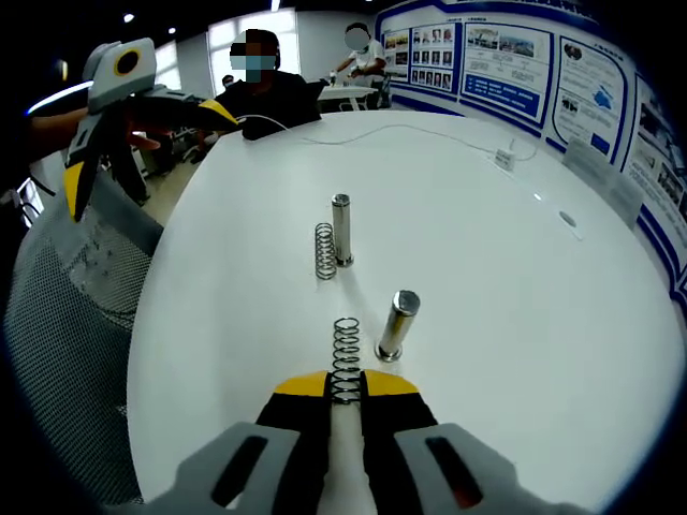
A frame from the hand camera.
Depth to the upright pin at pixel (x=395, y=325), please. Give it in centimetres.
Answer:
9.6 centimetres
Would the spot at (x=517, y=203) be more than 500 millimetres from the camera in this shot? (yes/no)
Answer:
no
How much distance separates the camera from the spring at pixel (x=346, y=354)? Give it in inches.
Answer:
5.2 inches
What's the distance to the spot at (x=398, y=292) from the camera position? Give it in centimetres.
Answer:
9.2 centimetres
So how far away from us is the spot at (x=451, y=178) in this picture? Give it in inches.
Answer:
11.3 inches
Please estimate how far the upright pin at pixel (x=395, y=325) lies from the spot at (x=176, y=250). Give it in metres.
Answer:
0.241 metres
